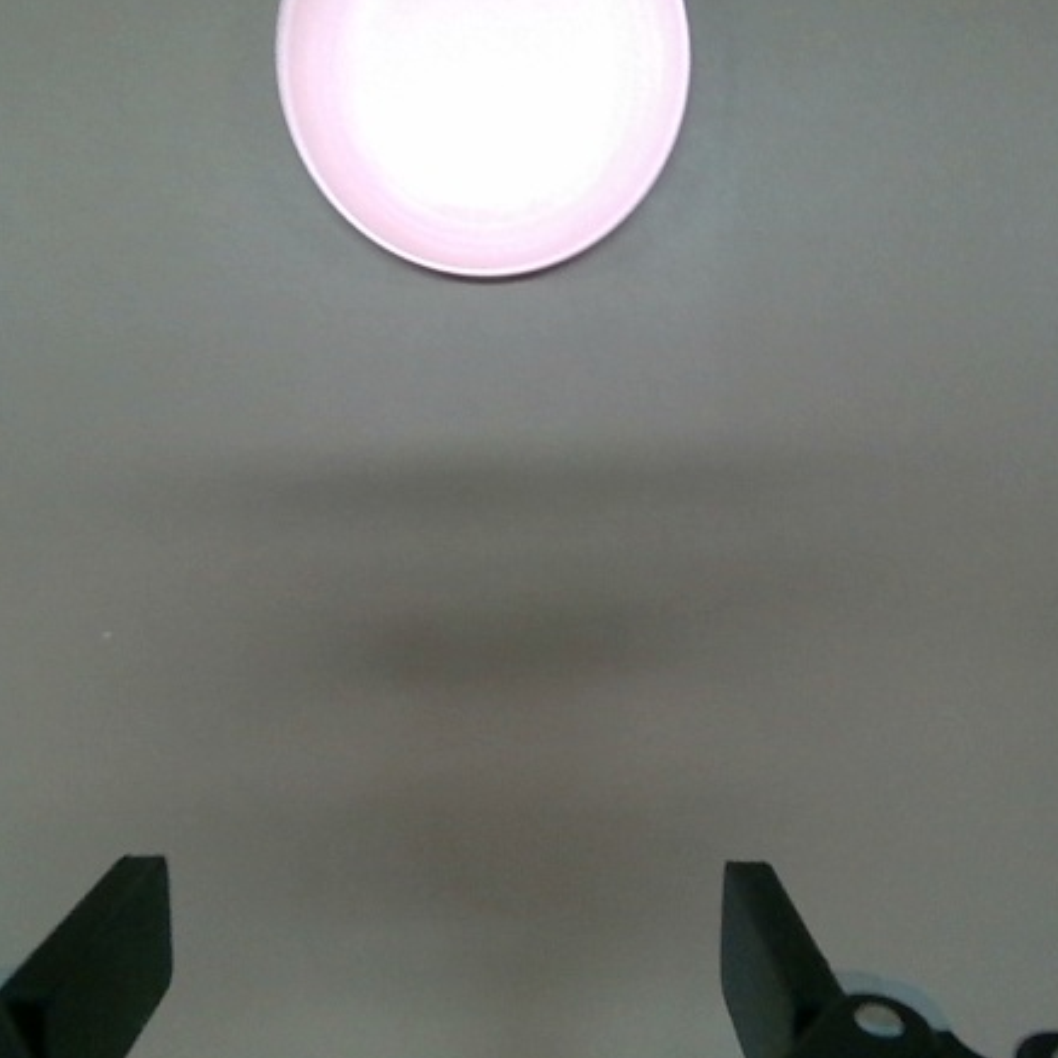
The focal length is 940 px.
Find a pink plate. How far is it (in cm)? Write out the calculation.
Position in the image: (487, 83)
Edge pixels: (284, 104), (683, 104)
Apparent size = 683 − 284 = 399 px
True size ≈ 19.3 cm
Distance from the camera = focal length × true size ÷ apparent size = 940 × 19.3 ÷ 399 = 45.5 cm
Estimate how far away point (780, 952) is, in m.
0.120
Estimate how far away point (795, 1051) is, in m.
0.101
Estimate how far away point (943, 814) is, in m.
0.548
